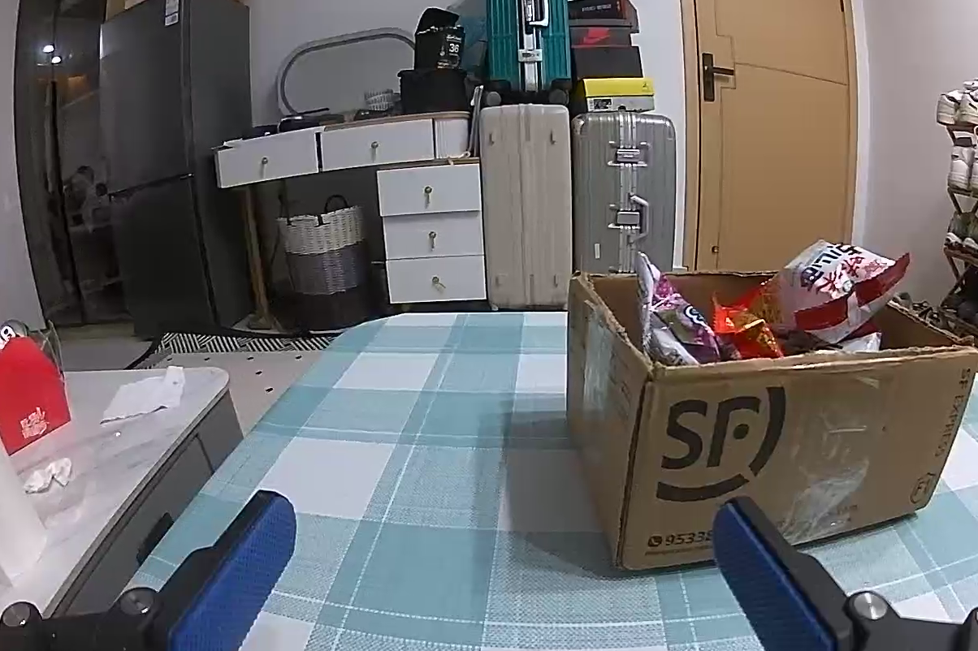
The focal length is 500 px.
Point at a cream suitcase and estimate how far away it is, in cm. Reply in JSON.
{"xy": [525, 200], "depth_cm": 194.5}
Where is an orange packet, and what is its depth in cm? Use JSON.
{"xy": [749, 330], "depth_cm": 27.0}
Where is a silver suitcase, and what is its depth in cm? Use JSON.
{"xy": [623, 192], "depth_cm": 189.7}
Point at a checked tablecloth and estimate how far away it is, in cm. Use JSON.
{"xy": [395, 493], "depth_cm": 33.2}
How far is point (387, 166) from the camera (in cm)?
190.8
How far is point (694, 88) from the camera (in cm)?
229.3
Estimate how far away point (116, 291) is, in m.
2.081
